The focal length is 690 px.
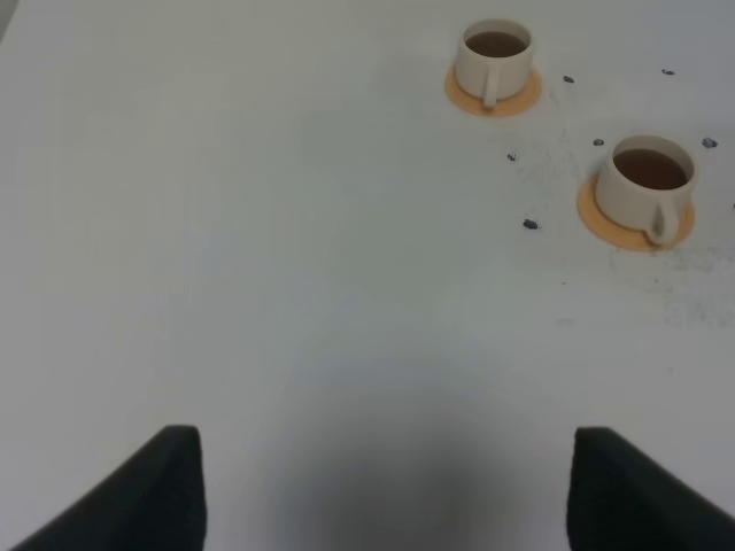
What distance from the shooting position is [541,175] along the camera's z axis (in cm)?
47.3

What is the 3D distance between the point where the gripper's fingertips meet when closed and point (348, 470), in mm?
240

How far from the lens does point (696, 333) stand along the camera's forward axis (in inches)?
15.71

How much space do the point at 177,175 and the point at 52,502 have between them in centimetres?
22.2

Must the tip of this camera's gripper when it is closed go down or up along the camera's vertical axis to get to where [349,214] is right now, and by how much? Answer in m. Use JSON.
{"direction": "up", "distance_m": 0.073}

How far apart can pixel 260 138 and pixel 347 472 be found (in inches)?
9.92

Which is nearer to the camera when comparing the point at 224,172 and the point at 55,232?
the point at 55,232

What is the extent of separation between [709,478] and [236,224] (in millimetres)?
305

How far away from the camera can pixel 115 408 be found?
0.374 meters

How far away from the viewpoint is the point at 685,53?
0.547m

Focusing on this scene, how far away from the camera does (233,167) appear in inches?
18.80

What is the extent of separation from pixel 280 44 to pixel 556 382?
345mm

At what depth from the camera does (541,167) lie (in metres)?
0.477

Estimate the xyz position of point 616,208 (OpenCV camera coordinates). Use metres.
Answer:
(0.149, -0.044, 0.432)

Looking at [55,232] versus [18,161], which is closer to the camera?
[55,232]

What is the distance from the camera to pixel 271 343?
39.6 centimetres

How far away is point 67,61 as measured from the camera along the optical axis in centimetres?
54.3

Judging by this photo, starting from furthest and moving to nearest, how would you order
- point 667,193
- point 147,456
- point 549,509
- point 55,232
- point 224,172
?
point 224,172, point 55,232, point 667,193, point 549,509, point 147,456

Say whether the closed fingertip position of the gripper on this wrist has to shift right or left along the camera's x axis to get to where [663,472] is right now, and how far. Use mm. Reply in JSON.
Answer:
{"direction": "right", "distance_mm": 39}

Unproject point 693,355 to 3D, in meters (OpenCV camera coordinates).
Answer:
(0.178, 0.042, 0.391)

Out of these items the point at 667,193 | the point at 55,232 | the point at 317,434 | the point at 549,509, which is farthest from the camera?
the point at 55,232

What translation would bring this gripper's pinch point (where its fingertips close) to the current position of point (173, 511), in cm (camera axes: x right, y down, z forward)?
(-3.3, 0.4, -1.9)

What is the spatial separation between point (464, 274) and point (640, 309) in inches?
4.06

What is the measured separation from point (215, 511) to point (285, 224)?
0.184 m

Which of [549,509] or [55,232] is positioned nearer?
[549,509]

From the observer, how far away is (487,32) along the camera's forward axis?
20.18 inches

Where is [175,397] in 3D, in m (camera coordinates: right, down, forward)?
(-0.107, 0.064, 0.377)
